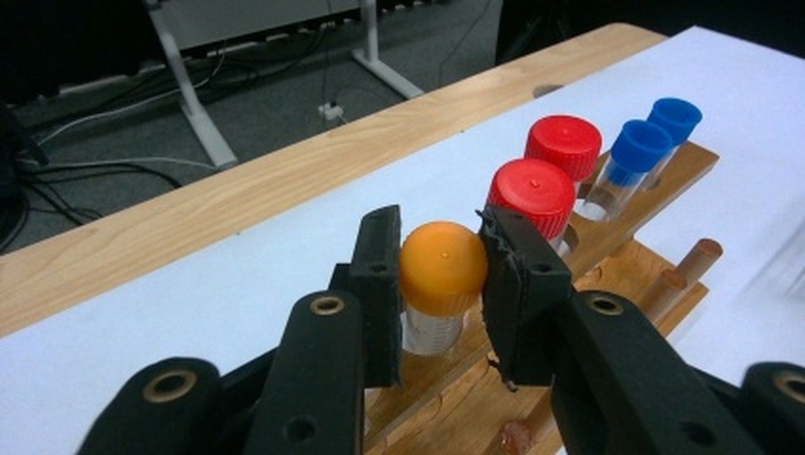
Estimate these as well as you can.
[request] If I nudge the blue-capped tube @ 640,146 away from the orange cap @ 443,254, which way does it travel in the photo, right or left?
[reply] right
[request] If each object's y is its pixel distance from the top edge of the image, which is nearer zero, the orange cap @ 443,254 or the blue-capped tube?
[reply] the blue-capped tube
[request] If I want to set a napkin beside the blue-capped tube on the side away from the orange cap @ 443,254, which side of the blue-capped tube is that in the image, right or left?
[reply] right
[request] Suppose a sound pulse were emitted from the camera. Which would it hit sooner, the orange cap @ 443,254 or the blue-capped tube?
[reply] the orange cap
